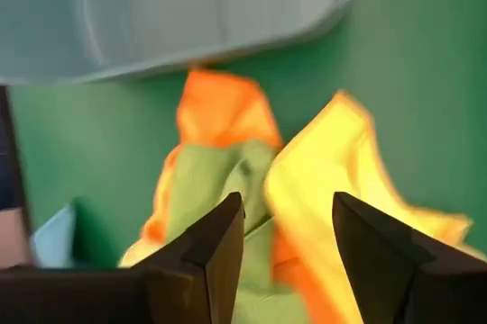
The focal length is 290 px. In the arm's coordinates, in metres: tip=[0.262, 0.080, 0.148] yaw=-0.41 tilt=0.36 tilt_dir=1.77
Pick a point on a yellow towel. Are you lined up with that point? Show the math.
Yellow towel: at (333, 180)
Where the gripper would land: (304, 177)
Error right in the picture ≈ 0.021 m
Error up in the picture ≈ -0.002 m
Picture right, in the arm's axes = (cos(yaw), sin(yaw)) = (cos(-0.41), sin(-0.41)) = (0.917, -0.399)
Picture up, in the arm's axes = (-sin(yaw), cos(yaw)) = (0.399, 0.917)
Move = error right * picture right + error up * picture up = 0.021 * (0.917, -0.399) + (-0.002) * (0.399, 0.917) = (0.018, -0.010) m
Target = tip + move = (0.262, 0.080) + (0.018, -0.010) = (0.280, 0.070) m
Length of the move = sqrt(0.018^2 + (-0.010)^2) = 0.021 m
Lined up (within 0.02 m)? 0.021 >= 0.02, so no
